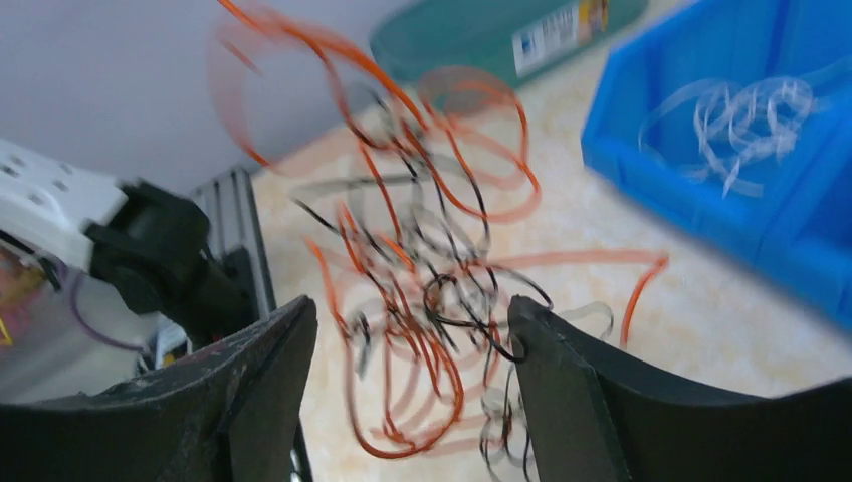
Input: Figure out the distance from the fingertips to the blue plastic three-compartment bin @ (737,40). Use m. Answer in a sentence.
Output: The distance from the fingertips to the blue plastic three-compartment bin @ (737,40) is 0.380 metres.
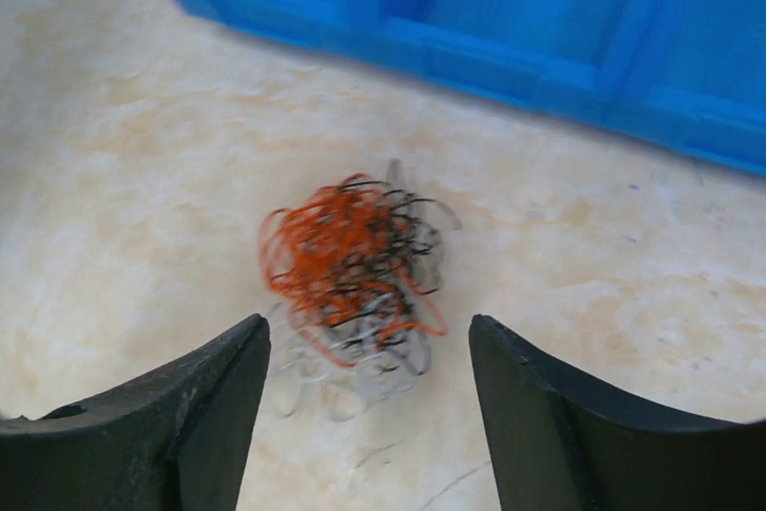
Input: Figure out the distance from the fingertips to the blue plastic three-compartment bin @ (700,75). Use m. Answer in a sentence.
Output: The distance from the fingertips to the blue plastic three-compartment bin @ (700,75) is 0.290 metres.
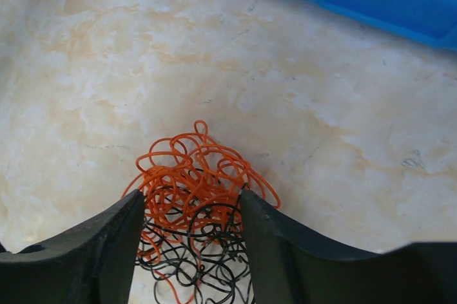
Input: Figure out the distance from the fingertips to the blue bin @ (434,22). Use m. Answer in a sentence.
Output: The distance from the fingertips to the blue bin @ (434,22) is 0.149 metres.
